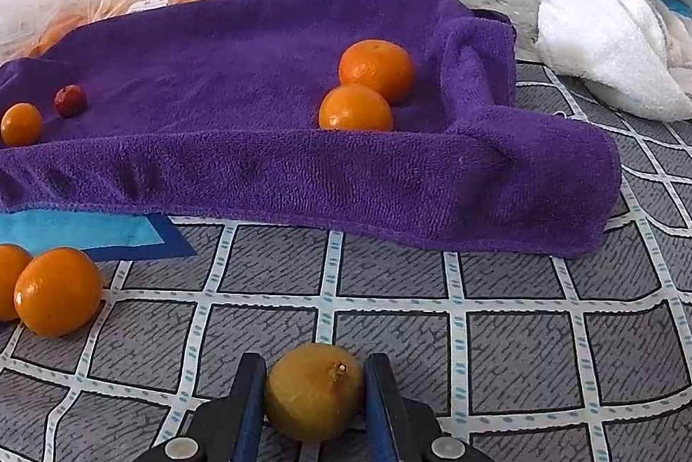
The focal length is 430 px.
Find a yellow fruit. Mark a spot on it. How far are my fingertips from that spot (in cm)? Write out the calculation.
Where the fingertips would meet: at (317, 375), depth: about 12.9 cm
Yellow fruit: at (314, 392), depth: about 10.4 cm
Ahead = object depth - fingertip depth = 10.4 - 12.9 = -2.5 cm
Right of the fingertips: about -0.1 cm
Down from the fingertips: about -0.3 cm
Total distance = sqrt(ahead^2 + right^2 + down^2) = sqrt((-2.5)^2 + (-0.1)^2 + (-0.3)^2) = 2.5 cm
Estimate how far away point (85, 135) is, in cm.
23.4
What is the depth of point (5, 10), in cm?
33.8
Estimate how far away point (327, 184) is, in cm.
15.3
